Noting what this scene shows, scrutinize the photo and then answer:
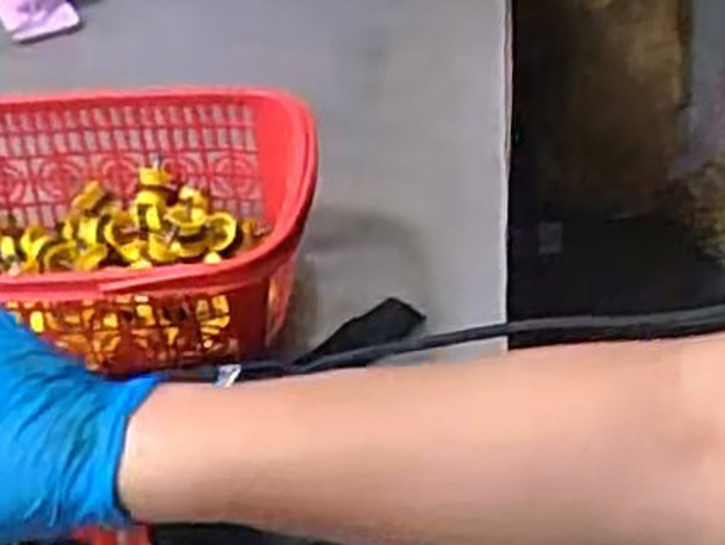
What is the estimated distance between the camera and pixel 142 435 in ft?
1.28

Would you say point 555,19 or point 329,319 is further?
point 555,19

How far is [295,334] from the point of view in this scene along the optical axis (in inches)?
27.31

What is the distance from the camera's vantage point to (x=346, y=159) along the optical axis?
0.82 metres

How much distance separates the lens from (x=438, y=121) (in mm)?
888

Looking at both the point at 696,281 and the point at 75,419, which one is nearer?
the point at 75,419

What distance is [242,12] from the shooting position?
1072 mm

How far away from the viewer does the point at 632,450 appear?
1.195 feet

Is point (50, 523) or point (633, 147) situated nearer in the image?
point (50, 523)

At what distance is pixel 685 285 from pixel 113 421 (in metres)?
1.35

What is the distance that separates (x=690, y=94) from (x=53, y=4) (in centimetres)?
94.5

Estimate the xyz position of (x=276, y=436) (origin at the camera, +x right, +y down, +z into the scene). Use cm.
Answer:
(-3.0, 5.7, 39.1)

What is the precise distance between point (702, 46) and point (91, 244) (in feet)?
3.78

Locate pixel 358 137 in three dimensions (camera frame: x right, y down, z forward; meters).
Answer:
(-0.003, -0.103, 0.848)

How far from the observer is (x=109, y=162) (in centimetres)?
73.8

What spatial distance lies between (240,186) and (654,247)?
1032 mm

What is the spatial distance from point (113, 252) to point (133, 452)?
30.8 cm

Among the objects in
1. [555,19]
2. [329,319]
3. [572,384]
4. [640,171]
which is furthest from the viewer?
[640,171]

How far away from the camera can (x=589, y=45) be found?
1.51 m

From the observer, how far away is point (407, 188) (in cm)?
81.2

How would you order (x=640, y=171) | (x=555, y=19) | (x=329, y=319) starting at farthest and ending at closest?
(x=640, y=171), (x=555, y=19), (x=329, y=319)

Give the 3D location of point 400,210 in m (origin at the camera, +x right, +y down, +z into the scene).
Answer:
(0.027, -0.044, 0.794)

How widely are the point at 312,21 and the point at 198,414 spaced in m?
0.69
